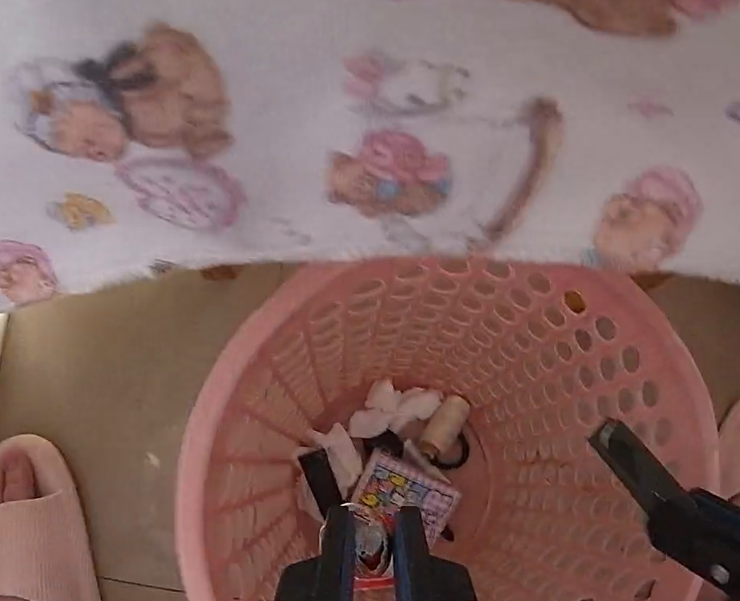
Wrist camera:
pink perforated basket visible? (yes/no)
yes
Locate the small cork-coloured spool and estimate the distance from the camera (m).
(445,421), 0.370 m
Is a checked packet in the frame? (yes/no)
yes
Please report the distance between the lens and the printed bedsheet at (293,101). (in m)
The camera is 0.074 m from the printed bedsheet at (293,101).
